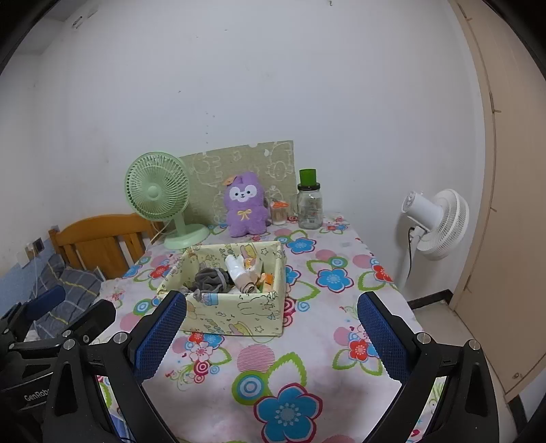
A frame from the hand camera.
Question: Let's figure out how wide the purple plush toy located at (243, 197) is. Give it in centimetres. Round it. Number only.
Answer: 12

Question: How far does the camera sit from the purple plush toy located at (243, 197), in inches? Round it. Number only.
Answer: 26

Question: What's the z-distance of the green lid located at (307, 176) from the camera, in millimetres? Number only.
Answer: 600

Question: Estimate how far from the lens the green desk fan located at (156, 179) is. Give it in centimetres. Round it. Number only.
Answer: 51

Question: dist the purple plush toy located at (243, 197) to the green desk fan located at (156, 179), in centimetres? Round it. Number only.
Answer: 28

